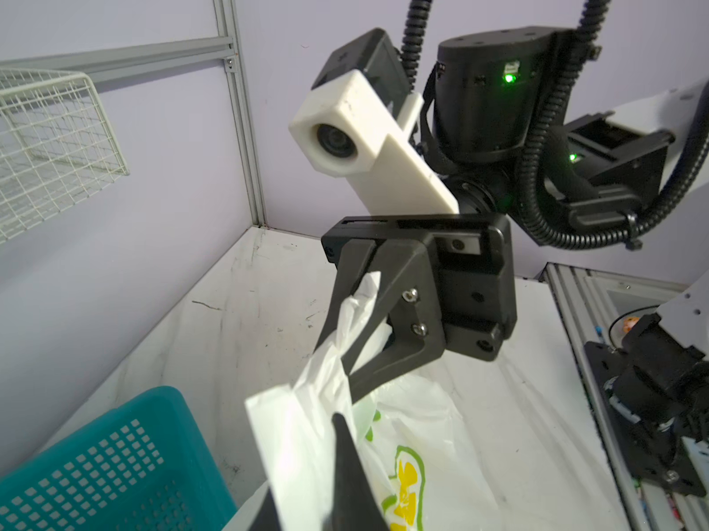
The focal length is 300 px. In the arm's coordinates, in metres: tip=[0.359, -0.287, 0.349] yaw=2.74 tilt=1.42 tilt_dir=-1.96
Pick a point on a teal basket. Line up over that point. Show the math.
Teal basket: at (131, 474)
Spot straight below the gripper: (320, 434)
Offset right in the image ~ -0.238 m
Offset up in the image ~ 0.106 m (measured parallel to the ground, though from here the point appears below the landing spot)
Image right, in the arm's axes = (cos(yaw), sin(yaw)) = (cos(2.74), sin(2.74)) = (-0.920, 0.391)
Image up, in the arm's axes = (-sin(yaw), cos(yaw)) = (-0.391, -0.920)
Move = offset right * image right + offset up * image up = -0.238 * (-0.920, 0.391) + 0.106 * (-0.391, -0.920) = (0.178, -0.191) m
Target = tip + move = (0.359, -0.287) + (0.178, -0.191) = (0.537, -0.478) m
Distance to move = sqrt(0.178**2 + (-0.191)**2) = 0.261 m
Lined up already (within 0.02 m)? 0.261 >= 0.02, so no
